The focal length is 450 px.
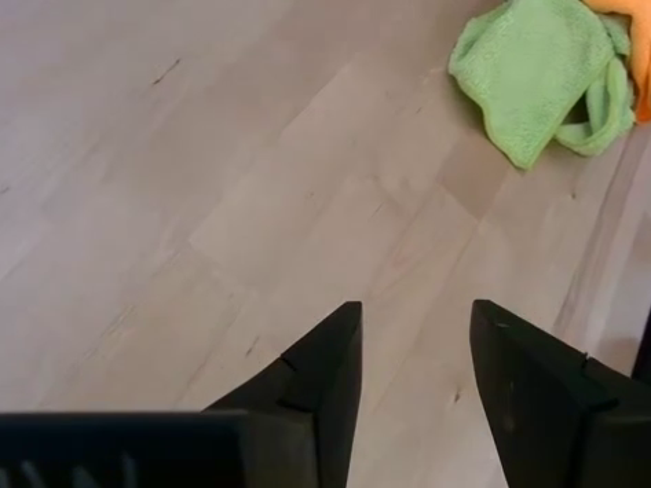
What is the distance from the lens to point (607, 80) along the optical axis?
1.144 ft

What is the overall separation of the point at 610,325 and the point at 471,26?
10.42 inches

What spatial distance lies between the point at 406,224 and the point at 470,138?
0.092 metres

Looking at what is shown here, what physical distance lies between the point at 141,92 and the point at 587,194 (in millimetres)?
342

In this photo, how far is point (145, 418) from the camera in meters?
0.037

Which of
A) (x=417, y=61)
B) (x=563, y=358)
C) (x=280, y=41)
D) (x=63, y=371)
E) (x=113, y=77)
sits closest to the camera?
(x=563, y=358)

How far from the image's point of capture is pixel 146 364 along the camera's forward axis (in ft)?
0.724

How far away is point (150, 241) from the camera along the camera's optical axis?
233 millimetres

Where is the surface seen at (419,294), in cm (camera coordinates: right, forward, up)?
(6.0, 28.1, -3.3)

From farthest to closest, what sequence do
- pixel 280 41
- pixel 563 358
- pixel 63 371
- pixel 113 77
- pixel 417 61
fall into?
1. pixel 417 61
2. pixel 280 41
3. pixel 113 77
4. pixel 63 371
5. pixel 563 358

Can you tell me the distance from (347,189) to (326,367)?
0.215 metres

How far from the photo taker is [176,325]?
229 millimetres

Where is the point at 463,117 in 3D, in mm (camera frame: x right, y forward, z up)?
(103, 325, 95)

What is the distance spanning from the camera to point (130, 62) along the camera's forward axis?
9.75 inches

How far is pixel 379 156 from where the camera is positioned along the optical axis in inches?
11.47

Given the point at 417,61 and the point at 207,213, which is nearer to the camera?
the point at 207,213

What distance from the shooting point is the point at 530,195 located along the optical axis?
0.334 m

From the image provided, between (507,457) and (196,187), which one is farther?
(196,187)

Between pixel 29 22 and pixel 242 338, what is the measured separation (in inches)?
7.42

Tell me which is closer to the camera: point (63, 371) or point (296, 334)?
point (63, 371)

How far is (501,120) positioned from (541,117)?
0.039 metres

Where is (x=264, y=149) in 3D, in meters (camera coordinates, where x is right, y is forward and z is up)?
(-0.034, 0.265, 0.055)

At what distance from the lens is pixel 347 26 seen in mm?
304
